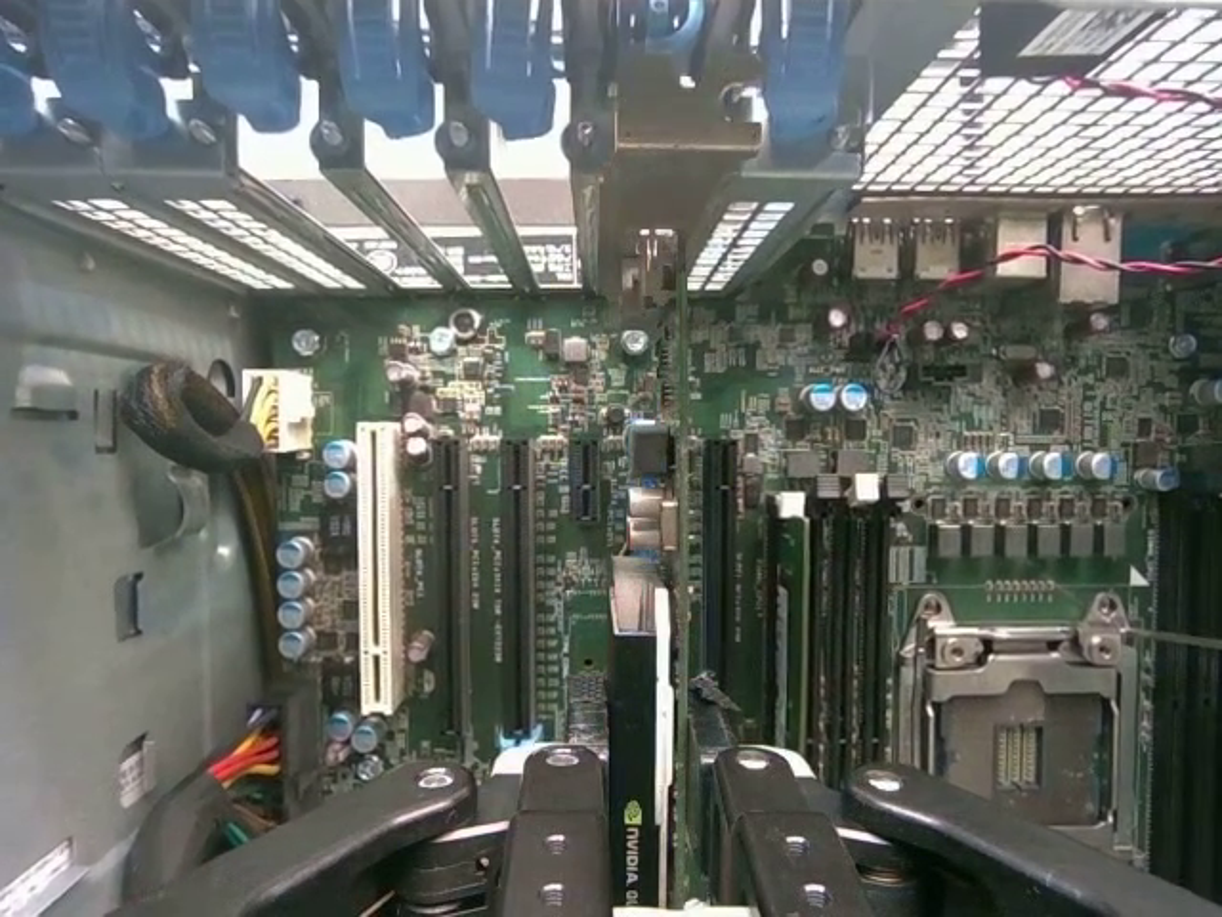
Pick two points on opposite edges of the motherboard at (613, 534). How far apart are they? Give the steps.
Real span ≈ 27.3 cm
Opposite edges: (282, 511), (1156, 572)
Span in the image = sqrt((1156 - 282)^2 + (572 - 511)^2) = 876 px
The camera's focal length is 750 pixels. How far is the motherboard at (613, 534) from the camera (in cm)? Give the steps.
Distance from the camera = focal length * real span / span in the image = 750 * 27.3 / 876 = 23.4 cm
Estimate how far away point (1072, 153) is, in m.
0.16
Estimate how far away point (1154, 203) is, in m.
0.20
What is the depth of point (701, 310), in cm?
23.0
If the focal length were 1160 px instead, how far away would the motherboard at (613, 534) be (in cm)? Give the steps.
Distance from the camera = focal length * real span / span in the image = 1160 * 27.3 / 876 = 36.2 cm
